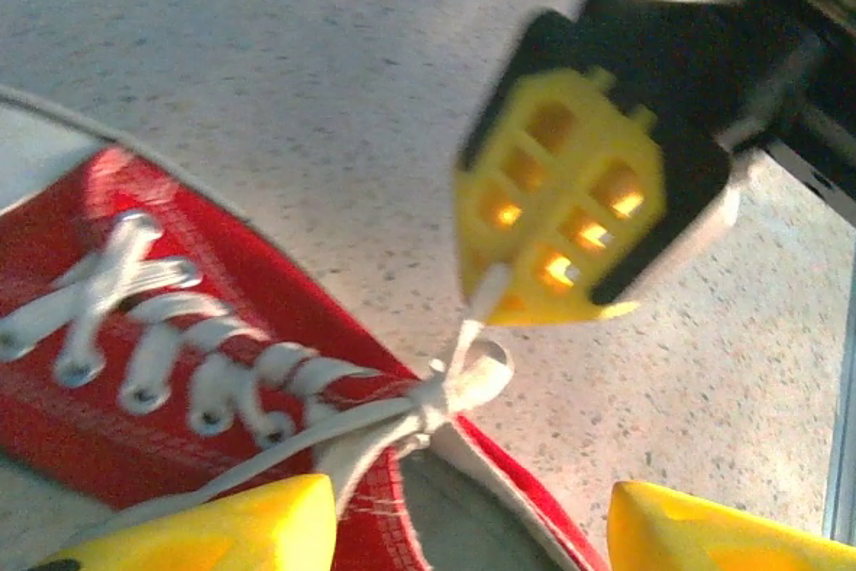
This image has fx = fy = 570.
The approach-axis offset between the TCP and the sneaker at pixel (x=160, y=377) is 4cm.
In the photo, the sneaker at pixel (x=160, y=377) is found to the left of the gripper.
